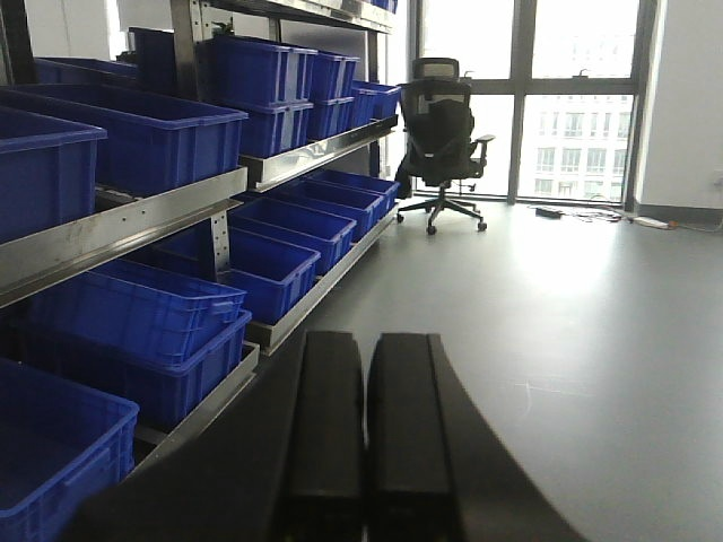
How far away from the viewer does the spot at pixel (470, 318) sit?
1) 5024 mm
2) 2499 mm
2
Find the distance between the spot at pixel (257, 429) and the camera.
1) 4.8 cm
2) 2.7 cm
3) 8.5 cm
3
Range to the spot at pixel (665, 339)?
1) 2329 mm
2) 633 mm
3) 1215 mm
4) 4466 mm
1
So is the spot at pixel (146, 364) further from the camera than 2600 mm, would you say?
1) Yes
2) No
2
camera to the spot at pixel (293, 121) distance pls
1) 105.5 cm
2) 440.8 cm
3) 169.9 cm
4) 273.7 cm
3
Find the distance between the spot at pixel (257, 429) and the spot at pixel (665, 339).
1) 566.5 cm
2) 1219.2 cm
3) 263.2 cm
3
